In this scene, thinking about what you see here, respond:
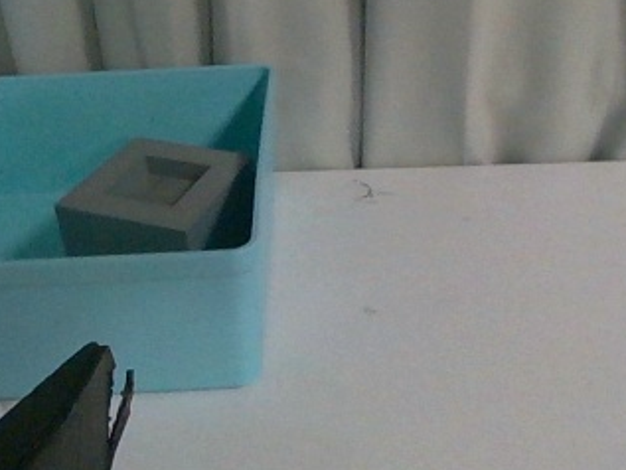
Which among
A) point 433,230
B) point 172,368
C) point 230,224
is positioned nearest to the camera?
point 172,368

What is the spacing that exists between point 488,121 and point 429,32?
0.100 m

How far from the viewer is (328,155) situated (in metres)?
0.635

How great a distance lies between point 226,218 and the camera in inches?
18.86

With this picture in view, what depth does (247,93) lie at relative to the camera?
1.902 feet

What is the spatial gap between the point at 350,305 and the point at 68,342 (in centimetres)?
17.5

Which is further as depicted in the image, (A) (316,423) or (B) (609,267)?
(B) (609,267)

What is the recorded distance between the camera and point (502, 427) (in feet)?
1.388

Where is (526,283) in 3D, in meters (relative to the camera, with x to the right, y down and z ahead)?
(0.140, 0.031, 0.516)

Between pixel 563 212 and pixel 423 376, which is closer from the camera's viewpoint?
pixel 423 376

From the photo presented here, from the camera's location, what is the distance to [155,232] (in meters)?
0.445

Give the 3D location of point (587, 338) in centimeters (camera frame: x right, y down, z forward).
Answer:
(16.5, 6.2, 47.3)

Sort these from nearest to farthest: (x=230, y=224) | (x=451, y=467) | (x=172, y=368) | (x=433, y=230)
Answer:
(x=451, y=467)
(x=172, y=368)
(x=230, y=224)
(x=433, y=230)

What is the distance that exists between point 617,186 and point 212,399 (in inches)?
13.96

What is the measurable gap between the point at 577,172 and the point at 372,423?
302 millimetres

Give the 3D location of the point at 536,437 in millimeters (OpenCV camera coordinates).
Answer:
(117, 105, 416)

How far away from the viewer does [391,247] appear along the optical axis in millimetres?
553

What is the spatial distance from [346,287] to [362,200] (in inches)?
4.02

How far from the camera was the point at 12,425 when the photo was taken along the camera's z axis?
8.4 centimetres

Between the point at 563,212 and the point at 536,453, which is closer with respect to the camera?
the point at 536,453

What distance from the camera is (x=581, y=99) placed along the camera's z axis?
0.598 metres

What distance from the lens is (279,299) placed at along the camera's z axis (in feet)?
1.687

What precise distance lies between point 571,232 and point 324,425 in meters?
0.243
